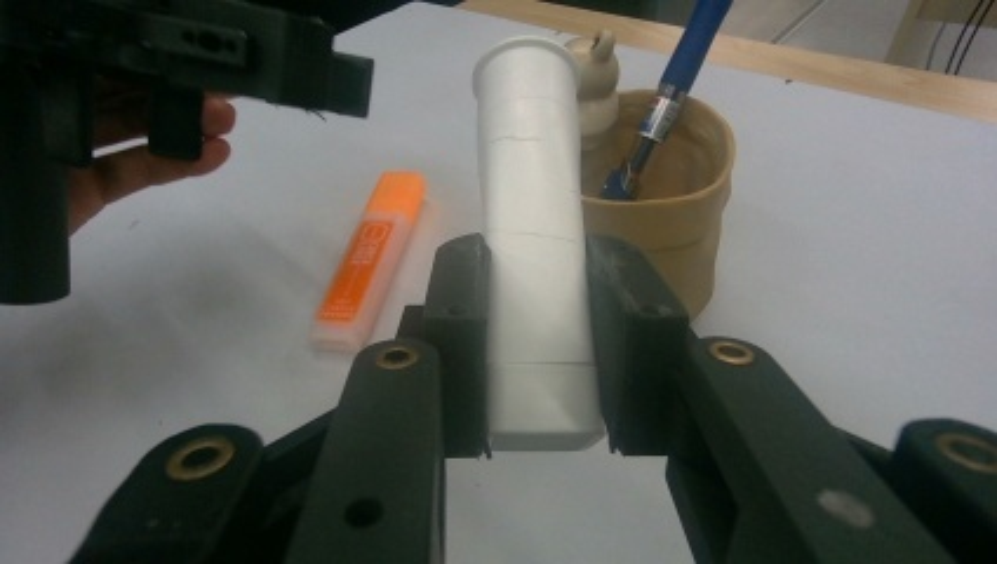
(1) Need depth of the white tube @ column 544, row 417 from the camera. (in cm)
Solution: 7.6 cm
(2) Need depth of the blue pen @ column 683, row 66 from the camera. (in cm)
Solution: 18.7 cm
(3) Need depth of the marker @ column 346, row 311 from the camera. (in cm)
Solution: 22.5 cm
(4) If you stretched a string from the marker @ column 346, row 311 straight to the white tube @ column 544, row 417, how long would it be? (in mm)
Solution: 166 mm
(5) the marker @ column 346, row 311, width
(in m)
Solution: 0.024 m
